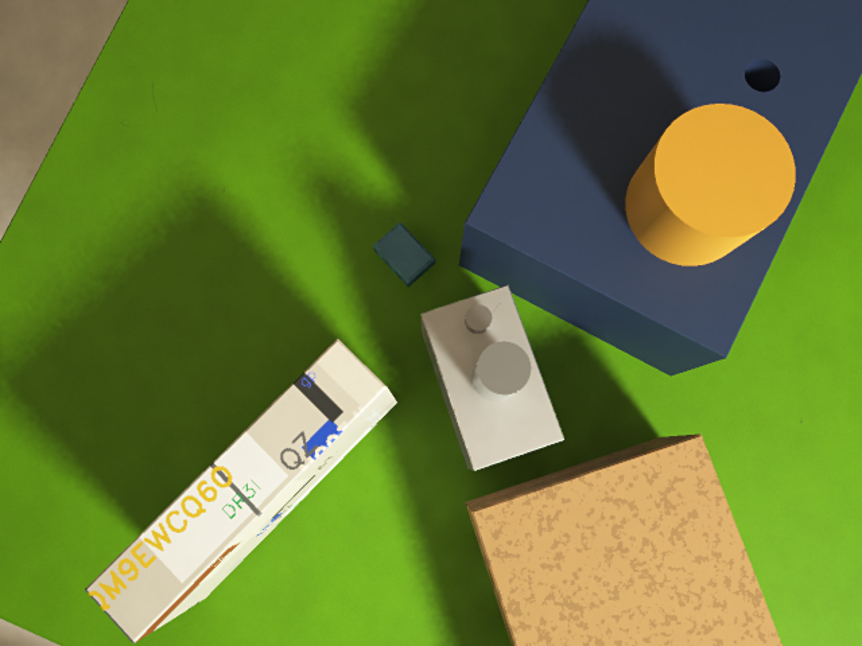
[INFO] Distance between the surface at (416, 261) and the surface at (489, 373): 103 millimeters
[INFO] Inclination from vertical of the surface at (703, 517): 90 degrees
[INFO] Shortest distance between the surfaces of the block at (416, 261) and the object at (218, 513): 44 millimeters
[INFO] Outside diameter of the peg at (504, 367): 19 millimeters
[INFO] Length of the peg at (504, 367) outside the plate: 36 millimeters
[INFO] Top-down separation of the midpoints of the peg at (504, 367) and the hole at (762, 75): 164 millimeters
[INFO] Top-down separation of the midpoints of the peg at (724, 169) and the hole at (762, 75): 66 millimeters
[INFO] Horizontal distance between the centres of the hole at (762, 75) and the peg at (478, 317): 153 millimeters
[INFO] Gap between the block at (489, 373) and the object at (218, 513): 21 millimeters
